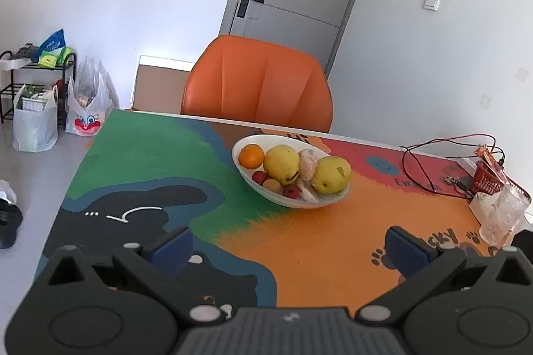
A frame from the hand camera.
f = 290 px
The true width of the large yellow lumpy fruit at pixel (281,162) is 6 centimetres.
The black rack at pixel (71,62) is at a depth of 141 centimetres.
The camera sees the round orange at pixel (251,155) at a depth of 45 centimetres.
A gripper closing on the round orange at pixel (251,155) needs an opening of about 4 centimetres.
